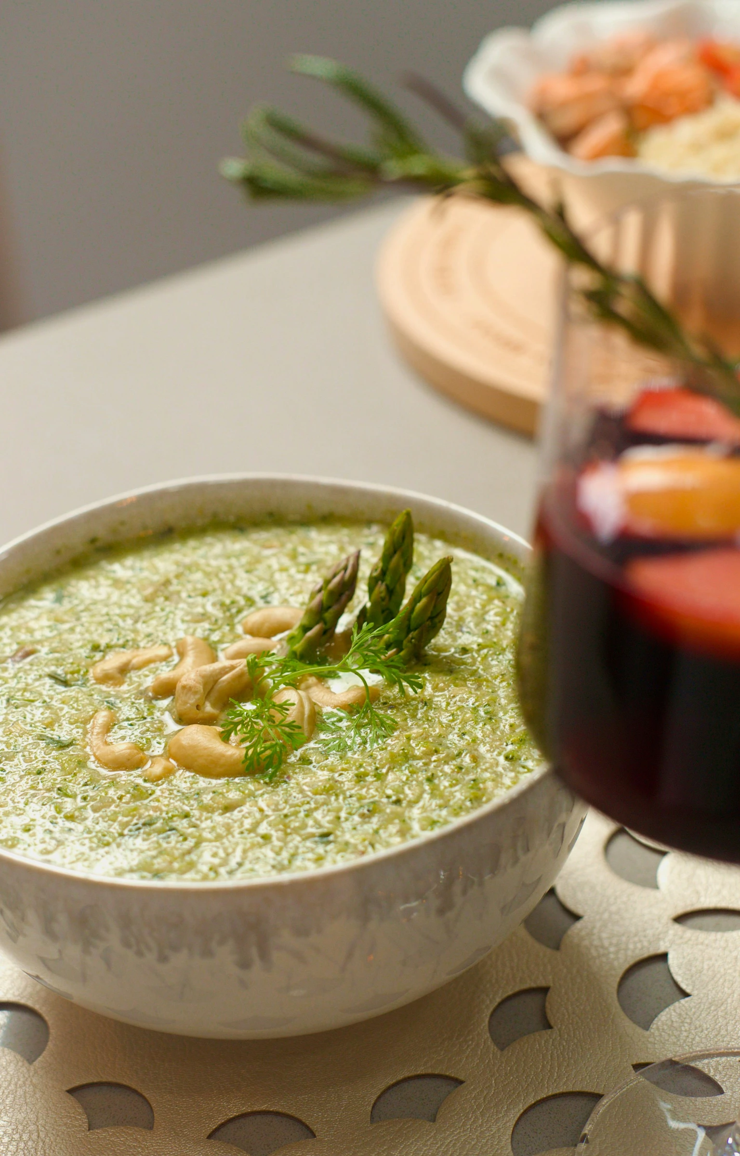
Q1. Compare the asparagus spear at (x=390, y=574) with the diced carrot piece at (x=604, y=138): which one is closer to the camera?
A1. The asparagus spear.

Q2. Kindly provide the distance between the cashew nut at (x=336, y=698) and the round wooden coaster at (x=472, y=305). In mm, please. No need to be exact. Spell it out.
A2. Three hundred thirty-six millimetres.

